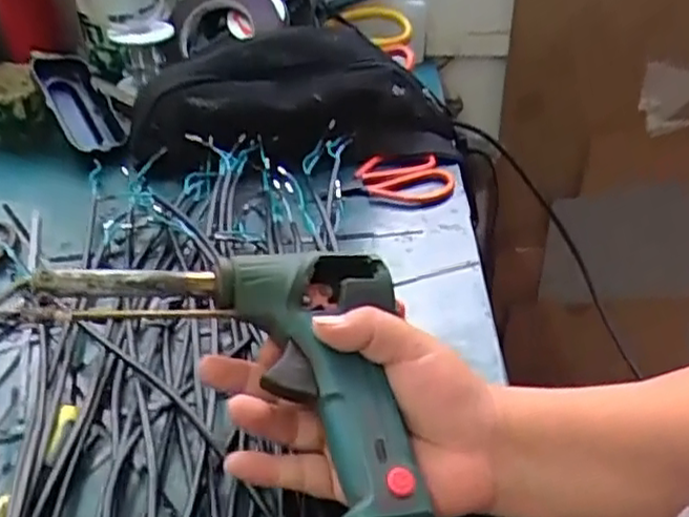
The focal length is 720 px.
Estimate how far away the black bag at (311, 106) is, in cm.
62.5
